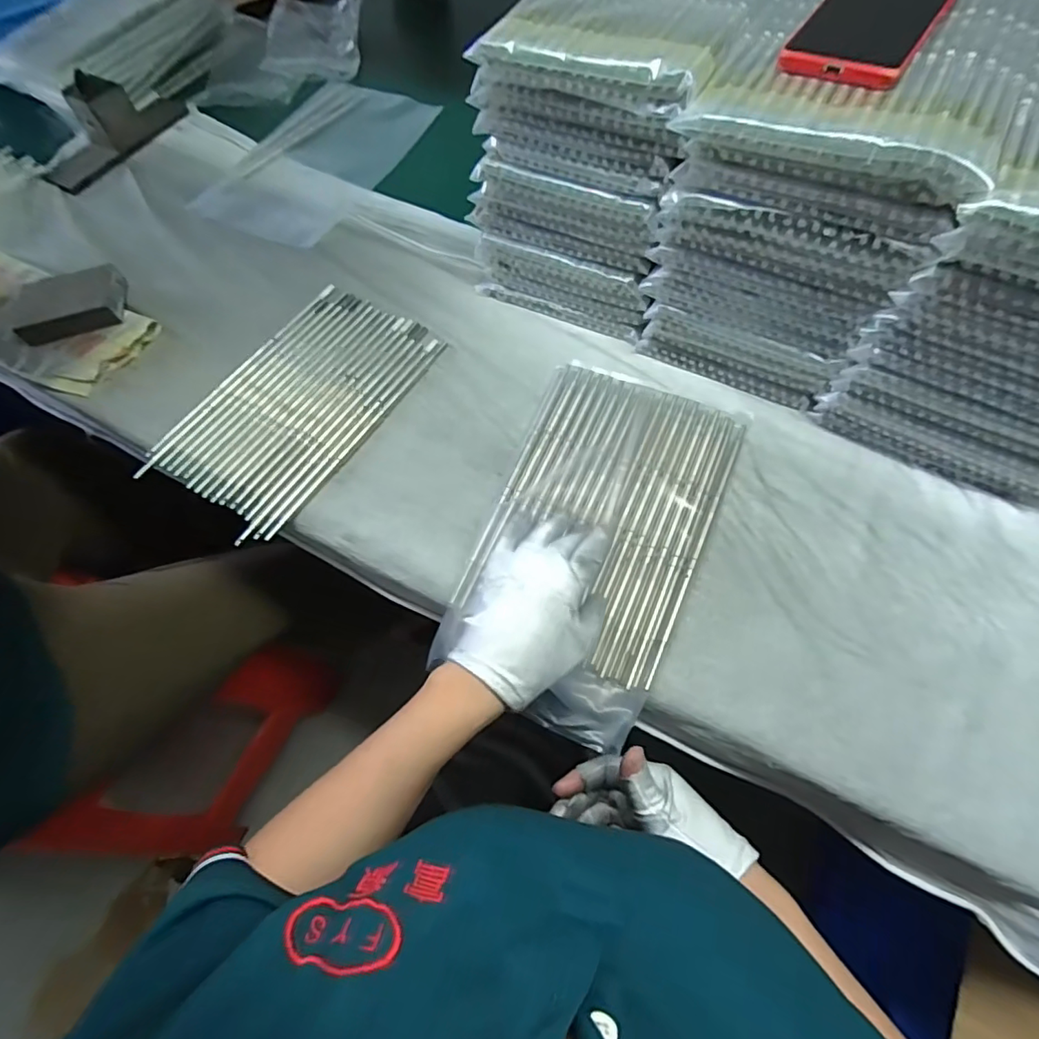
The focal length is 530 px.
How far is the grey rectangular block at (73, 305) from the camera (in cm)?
57.0
